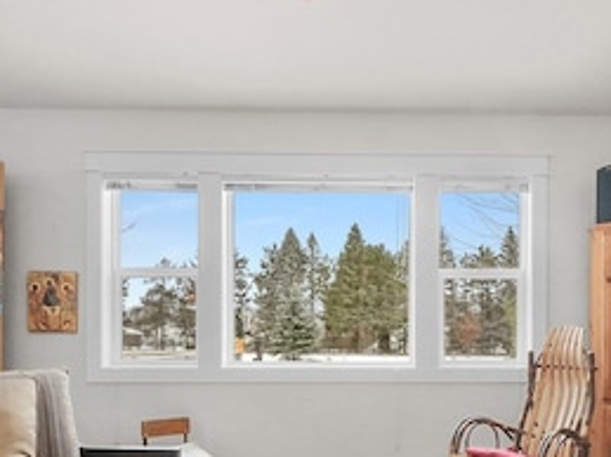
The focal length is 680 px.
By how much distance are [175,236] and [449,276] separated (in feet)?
5.94

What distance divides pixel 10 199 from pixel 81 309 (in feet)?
2.71

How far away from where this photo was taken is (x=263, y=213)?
15.1 ft

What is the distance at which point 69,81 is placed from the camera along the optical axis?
14.2ft

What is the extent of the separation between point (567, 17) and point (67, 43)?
2.62 m

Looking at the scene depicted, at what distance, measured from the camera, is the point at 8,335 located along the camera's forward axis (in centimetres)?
448

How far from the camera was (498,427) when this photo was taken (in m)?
3.57

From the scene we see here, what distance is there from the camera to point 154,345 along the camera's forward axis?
4515mm

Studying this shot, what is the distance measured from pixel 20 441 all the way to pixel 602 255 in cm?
324

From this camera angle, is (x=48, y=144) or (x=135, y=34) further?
(x=48, y=144)

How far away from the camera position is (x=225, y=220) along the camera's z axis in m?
4.55

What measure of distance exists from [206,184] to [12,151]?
48.2 inches

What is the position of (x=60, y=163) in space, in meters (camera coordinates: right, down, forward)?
(-1.52, -0.37, 4.63)

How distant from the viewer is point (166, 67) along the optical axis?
412 cm

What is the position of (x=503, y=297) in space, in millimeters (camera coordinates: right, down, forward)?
(1328, 469, 4359)

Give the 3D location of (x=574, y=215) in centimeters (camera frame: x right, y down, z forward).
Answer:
(175, -8, 427)

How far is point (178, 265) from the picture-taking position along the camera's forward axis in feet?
15.0

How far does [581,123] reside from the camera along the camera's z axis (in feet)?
14.3

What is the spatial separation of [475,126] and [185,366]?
2438mm
